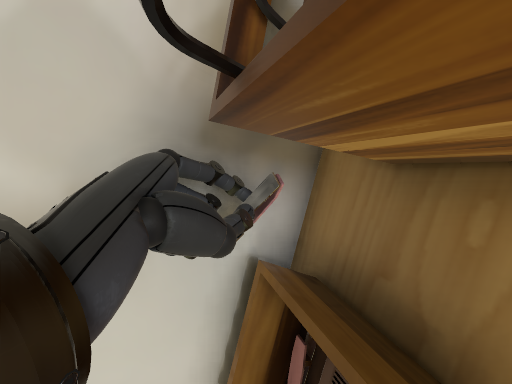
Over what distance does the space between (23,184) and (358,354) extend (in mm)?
227

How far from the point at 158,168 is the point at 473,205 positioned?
0.167 metres

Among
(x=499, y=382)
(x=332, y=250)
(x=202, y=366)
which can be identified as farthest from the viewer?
(x=202, y=366)

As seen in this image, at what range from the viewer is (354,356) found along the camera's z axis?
10.8 cm

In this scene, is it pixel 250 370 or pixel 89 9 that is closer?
pixel 89 9

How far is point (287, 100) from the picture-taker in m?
0.069

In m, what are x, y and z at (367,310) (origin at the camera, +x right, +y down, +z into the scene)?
(0.085, 0.090, 0.160)

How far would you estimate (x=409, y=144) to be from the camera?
10.2 cm

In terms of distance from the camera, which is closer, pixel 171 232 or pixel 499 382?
pixel 171 232

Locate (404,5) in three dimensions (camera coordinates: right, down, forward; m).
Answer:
(0.021, -0.027, 0.030)

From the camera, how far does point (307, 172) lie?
23.1cm

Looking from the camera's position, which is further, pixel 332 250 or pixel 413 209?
pixel 332 250

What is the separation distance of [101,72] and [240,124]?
0.371 feet

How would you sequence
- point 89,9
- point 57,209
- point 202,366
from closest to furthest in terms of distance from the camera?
point 57,209, point 89,9, point 202,366

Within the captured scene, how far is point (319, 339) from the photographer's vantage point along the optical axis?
11.8 cm

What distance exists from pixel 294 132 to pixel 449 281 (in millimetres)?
124

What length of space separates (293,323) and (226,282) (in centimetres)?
7.6

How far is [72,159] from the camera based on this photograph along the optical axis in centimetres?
14.5

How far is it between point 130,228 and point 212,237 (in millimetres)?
34

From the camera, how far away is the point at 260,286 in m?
0.188

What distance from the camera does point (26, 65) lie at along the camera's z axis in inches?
5.01

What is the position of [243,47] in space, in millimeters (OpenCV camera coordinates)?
(-6, -71, 103)

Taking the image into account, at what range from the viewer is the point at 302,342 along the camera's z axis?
18.3cm
